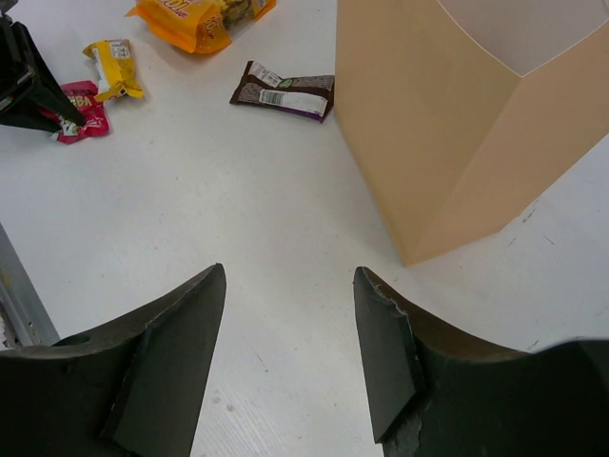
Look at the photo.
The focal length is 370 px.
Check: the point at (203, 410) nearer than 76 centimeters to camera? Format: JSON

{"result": true}

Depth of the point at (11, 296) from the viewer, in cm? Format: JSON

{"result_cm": 41.9}

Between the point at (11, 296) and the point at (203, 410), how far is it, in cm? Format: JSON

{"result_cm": 26.4}

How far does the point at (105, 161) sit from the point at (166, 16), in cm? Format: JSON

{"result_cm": 20.1}

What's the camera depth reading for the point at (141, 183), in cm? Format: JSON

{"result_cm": 45.2}

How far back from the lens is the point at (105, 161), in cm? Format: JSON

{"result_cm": 46.8}

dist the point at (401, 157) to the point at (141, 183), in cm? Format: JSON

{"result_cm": 31.8}

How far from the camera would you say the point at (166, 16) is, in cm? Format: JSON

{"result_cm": 47.3}

